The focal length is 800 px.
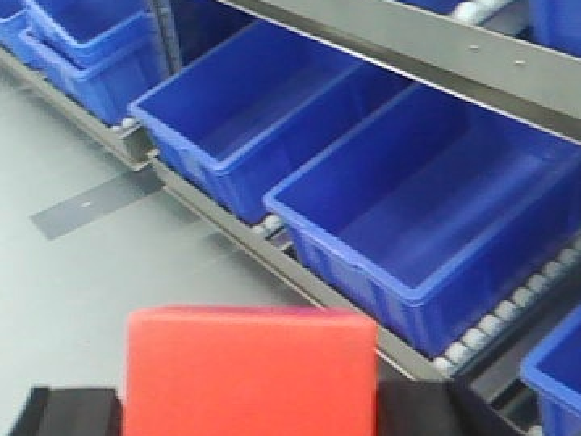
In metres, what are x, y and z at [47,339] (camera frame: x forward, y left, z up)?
(1.568, 0.483, -0.243)

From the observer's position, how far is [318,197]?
51.43 inches

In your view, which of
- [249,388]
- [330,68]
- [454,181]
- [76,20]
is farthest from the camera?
[76,20]

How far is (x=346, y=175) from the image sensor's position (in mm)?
1326

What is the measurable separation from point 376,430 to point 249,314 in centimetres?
2.3

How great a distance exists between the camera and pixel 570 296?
3.798 feet

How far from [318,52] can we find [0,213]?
0.868 meters

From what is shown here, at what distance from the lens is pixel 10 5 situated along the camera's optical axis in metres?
2.187

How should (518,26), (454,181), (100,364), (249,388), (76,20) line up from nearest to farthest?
(249,388), (518,26), (454,181), (100,364), (76,20)

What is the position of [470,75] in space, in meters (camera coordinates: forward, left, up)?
(0.809, -0.178, 0.142)

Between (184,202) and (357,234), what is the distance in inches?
17.50

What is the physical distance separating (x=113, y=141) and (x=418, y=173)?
71.4 cm

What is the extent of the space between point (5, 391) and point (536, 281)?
0.963 meters

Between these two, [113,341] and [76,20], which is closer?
[113,341]

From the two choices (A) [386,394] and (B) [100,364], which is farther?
(B) [100,364]

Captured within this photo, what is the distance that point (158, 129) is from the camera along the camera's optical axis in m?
1.460

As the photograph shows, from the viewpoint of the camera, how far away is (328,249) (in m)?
1.138

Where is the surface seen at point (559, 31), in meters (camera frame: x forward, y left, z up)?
(0.718, -0.234, 0.163)

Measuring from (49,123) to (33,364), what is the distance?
92.2cm

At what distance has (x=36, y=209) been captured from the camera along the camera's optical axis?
1916 millimetres

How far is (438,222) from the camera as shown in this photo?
133.8cm

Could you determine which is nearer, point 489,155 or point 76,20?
point 489,155

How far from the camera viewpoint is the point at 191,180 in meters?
1.554
